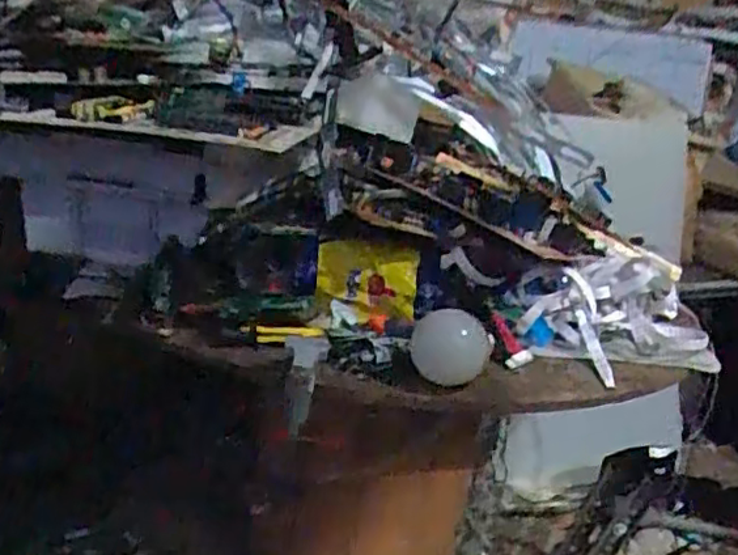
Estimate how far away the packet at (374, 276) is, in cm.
74.4
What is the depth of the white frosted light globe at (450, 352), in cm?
67.1
